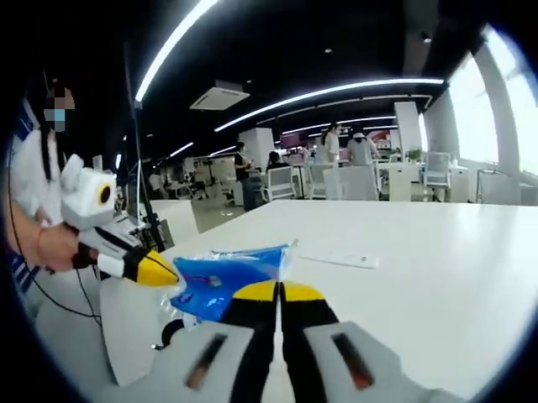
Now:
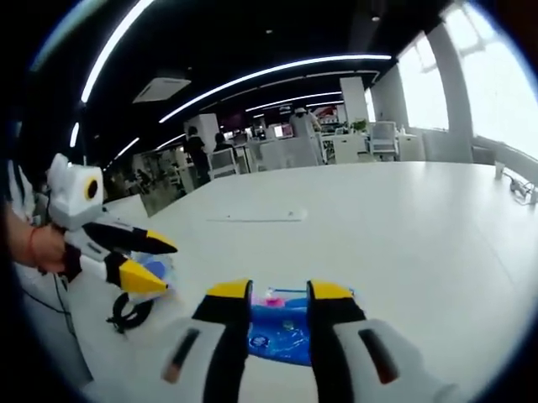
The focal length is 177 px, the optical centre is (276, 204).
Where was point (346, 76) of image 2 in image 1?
[401, 101]
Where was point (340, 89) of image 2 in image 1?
[395, 113]
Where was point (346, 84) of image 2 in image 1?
[401, 108]
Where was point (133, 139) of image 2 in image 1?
[187, 143]
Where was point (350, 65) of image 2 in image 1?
[405, 89]
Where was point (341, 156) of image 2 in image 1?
[396, 186]
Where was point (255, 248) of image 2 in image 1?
[331, 295]
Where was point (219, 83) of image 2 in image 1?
[278, 99]
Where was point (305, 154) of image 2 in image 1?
[361, 184]
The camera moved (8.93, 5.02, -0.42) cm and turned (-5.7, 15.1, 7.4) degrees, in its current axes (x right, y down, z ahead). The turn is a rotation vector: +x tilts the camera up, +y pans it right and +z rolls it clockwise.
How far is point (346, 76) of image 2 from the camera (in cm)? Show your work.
In image 1: (401, 101)
Lens distortion: too large to triangulate
Depth by eye ≈ 390.3 cm
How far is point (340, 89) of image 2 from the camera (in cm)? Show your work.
In image 1: (395, 113)
Lens distortion: too large to triangulate
Depth by eye ≈ 422.4 cm
